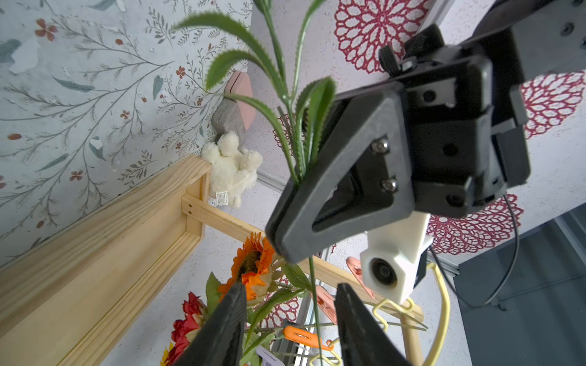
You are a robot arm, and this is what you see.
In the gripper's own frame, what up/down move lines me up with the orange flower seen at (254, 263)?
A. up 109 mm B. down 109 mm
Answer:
B.
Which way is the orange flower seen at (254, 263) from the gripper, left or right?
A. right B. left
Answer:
B.
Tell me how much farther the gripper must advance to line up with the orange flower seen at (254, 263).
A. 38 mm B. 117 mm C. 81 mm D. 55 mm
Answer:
B.
